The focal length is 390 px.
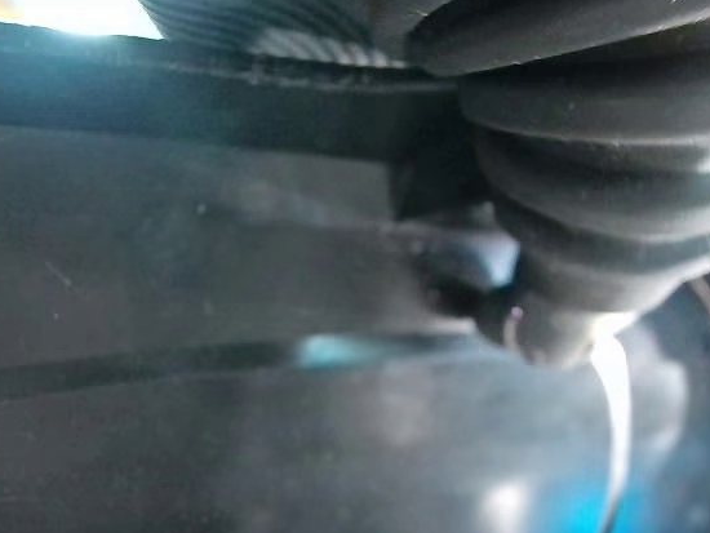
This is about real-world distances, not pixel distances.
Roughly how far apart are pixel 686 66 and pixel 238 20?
0.067m

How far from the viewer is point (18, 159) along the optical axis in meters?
0.110

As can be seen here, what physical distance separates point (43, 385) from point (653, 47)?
133mm

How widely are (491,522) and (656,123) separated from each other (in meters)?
0.094

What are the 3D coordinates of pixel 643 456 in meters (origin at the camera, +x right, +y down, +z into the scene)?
(0.099, 0.065, 0.132)

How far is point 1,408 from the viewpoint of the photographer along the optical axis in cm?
9.0

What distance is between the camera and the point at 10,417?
3.55 inches

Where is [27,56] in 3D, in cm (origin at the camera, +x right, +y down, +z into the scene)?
(-6.0, -3.8, 7.2)

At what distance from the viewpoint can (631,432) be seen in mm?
126

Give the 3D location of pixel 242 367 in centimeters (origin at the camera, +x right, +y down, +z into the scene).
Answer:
(-2.6, 2.3, 8.7)

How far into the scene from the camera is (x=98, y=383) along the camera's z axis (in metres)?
0.087

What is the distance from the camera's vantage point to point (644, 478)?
13.0 cm

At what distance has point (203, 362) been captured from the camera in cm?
8.8

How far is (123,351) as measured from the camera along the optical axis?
0.088 m

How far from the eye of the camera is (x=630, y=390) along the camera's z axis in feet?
0.394
